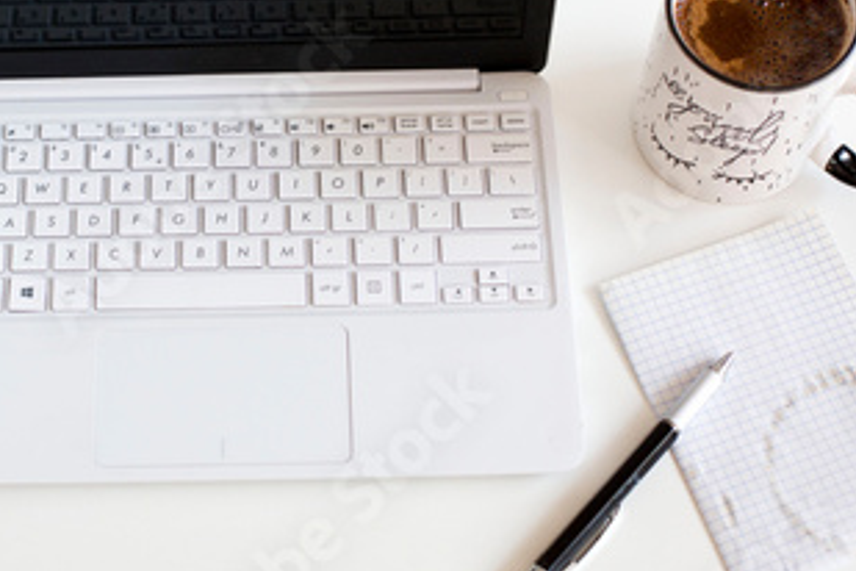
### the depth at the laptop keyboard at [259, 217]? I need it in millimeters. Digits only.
895

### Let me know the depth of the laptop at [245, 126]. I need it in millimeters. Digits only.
911

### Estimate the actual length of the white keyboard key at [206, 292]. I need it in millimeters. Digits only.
90

